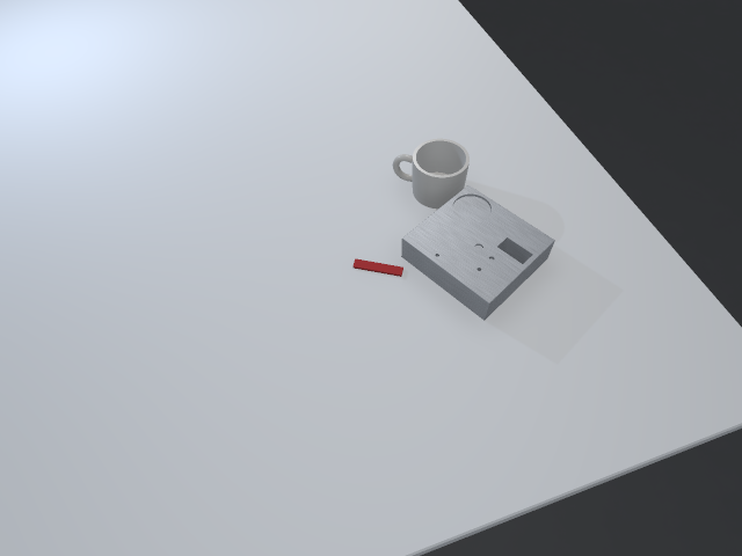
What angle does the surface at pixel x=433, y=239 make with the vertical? around 90 degrees
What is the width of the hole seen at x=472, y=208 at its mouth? around 5 centimetres
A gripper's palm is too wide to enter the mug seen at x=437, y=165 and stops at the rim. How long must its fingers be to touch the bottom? around 6 centimetres
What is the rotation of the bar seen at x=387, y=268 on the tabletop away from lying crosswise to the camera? around 14 degrees
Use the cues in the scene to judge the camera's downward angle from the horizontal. around 55 degrees
